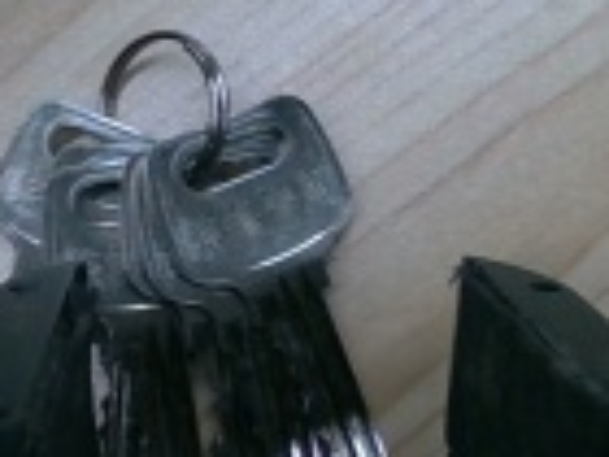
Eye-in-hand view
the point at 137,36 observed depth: 5.0 inches
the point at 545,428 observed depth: 3.2 inches
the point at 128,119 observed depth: 4.9 inches
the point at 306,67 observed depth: 5.0 inches
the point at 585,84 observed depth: 5.0 inches
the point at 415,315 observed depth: 4.9 inches
